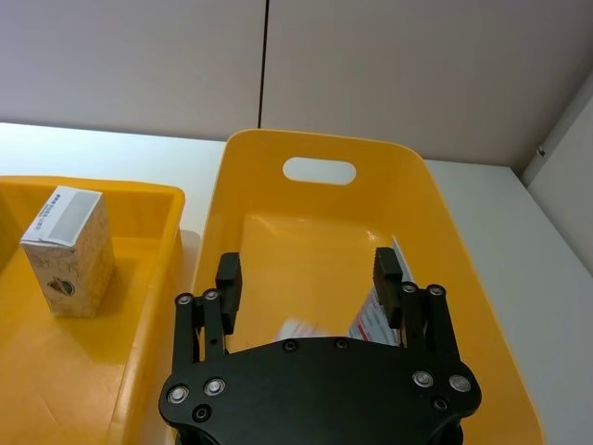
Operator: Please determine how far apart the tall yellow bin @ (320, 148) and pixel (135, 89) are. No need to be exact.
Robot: About 27 cm
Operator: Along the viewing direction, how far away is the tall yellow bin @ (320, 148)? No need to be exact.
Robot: About 36 cm
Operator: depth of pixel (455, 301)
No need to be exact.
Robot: About 28 cm
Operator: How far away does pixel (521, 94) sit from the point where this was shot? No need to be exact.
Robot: About 48 cm
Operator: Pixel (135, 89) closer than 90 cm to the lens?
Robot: Yes
